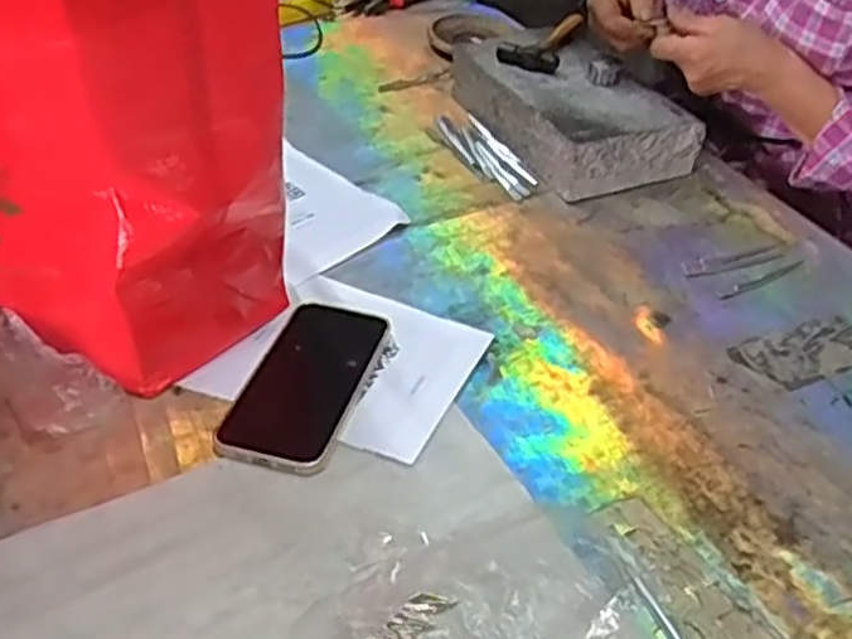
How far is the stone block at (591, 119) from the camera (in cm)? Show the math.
Edge pixels: (463, 44), (662, 181)
Actual span across the line of sight ≈ 25.2 cm
Apparent span = sqrt((662 - 463)^2 + (181 - 44)^2) = 242 px
Focal length ≈ 840 px
Distance from the camera = focal length * actual span / apparent span = 840 * 25.2 / 242 = 87.5 cm
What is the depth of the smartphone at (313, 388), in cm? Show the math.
Edge pixels: (345, 308), (261, 466)
Actual span across the line of sight ≈ 12.2 cm
Apparent span = sqrt((345 - 261)^2 + (466 - 308)^2) = 179 px
Distance from the camera = focal length * actual span / apparent span = 840 * 12.2 / 179 = 57.3 cm
